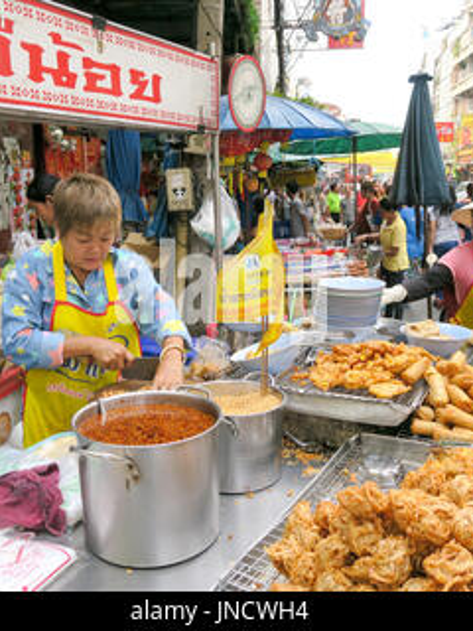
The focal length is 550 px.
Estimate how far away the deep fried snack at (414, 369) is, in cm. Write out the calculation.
Endpoints: (404, 381), (430, 360)
Real size ≈ 13.6 cm
Apparent size = sqrt((430 - 404)^2 + (381 - 360)^2) = 33 px
Distance = focal length * real size / apparent size = 550 * 13.6 / 33 = 226.7 cm
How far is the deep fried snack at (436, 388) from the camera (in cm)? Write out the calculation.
Endpoints: (433, 368), (438, 407)
Real size ≈ 15.5 cm
Apparent size = sqrt((438 - 433)^2 + (407 - 368)^2) = 39 px
Distance = focal length * real size / apparent size = 550 * 15.5 / 39 = 218.6 cm
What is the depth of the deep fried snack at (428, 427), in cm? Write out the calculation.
Endpoints: (411, 423), (447, 430)
Real size ≈ 13.6 cm
Apparent size = sqrt((447 - 411)^2 + (430 - 423)^2) = 37 px
Distance = focal length * real size / apparent size = 550 * 13.6 / 37 = 202.2 cm
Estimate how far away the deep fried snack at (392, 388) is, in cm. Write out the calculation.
Endpoints: (368, 393), (410, 386)
Real size ≈ 15.7 cm
Apparent size = sqrt((410 - 368)^2 + (393 - 386)^2) = 43 px
Distance = focal length * real size / apparent size = 550 * 15.7 / 43 = 200.8 cm
